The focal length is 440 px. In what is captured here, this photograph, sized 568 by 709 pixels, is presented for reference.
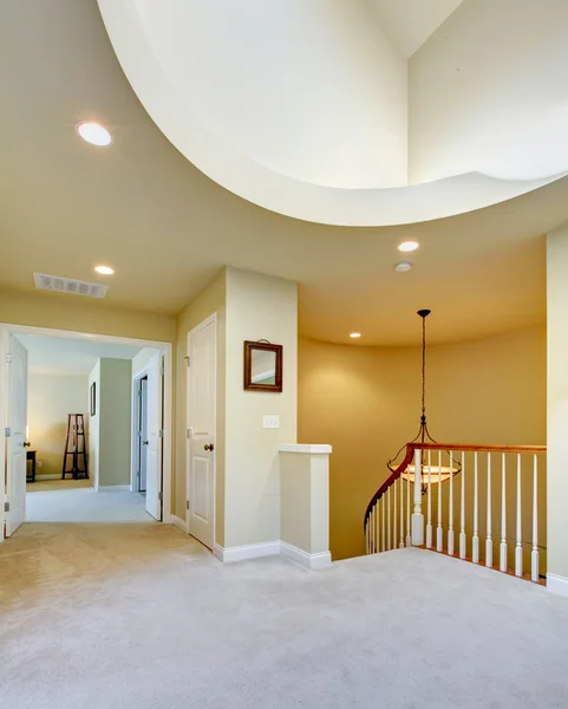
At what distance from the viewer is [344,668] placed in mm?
1971

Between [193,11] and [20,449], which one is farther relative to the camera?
[20,449]

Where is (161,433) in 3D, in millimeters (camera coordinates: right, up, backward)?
(-1418, -907, -5078)

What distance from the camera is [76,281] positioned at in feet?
13.3

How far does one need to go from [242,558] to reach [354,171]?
10.2ft

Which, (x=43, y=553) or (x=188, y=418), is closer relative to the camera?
(x=43, y=553)

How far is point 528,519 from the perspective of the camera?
5.58m

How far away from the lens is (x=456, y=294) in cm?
444

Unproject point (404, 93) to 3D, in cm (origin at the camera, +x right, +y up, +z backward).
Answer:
(97, 210, -355)

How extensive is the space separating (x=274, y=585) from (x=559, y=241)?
303 centimetres

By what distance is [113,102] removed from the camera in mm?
1837

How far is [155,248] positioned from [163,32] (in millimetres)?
1400

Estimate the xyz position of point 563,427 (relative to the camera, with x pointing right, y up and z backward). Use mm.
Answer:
(1822, -473, -2863)

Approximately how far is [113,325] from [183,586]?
2928 mm

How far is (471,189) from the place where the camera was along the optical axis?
277 cm

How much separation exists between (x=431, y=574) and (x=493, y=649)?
3.58 feet

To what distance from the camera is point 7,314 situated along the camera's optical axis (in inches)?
170

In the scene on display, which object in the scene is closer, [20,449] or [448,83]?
[448,83]

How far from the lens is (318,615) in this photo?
2508 millimetres

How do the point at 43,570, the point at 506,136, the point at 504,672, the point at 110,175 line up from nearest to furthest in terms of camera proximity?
1. the point at 504,672
2. the point at 110,175
3. the point at 506,136
4. the point at 43,570

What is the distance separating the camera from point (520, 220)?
2.88 meters

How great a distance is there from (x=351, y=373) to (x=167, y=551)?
4290 millimetres

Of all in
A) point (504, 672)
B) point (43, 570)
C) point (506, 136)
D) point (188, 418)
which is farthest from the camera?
point (188, 418)
